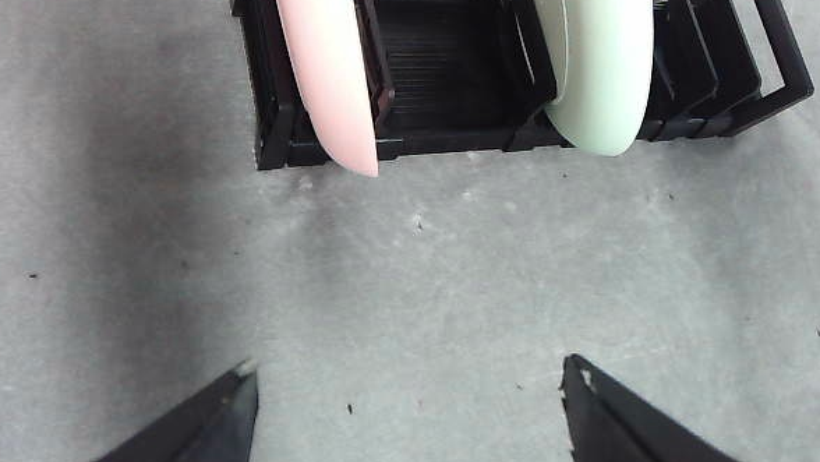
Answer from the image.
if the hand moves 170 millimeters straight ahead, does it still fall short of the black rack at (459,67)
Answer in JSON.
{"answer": true}
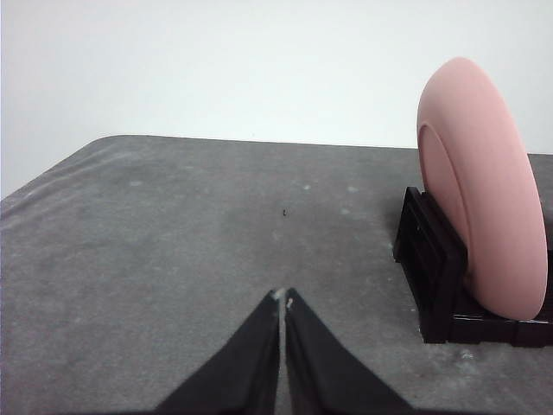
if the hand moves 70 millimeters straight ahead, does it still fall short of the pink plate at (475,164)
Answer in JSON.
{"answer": true}
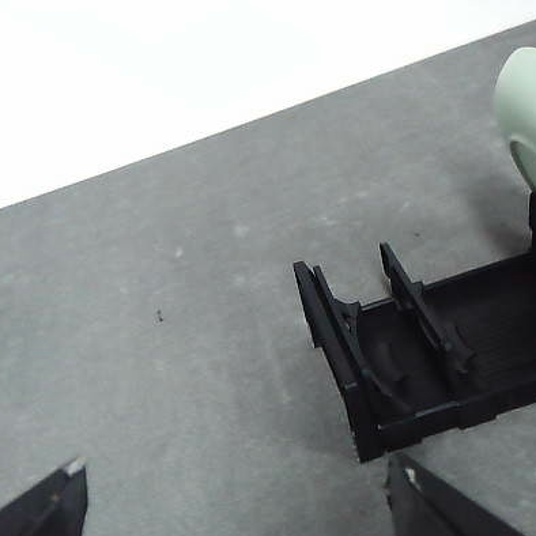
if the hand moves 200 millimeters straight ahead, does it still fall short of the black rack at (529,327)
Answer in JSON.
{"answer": true}
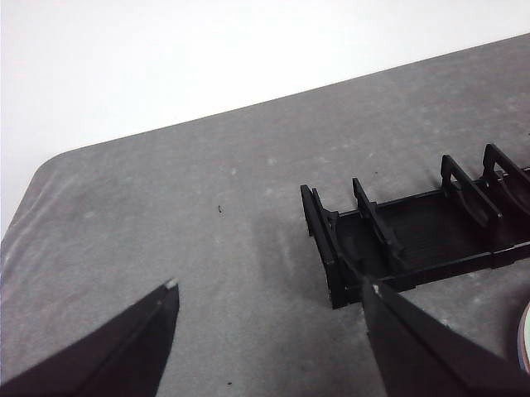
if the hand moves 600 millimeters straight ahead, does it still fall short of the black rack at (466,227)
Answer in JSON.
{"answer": false}
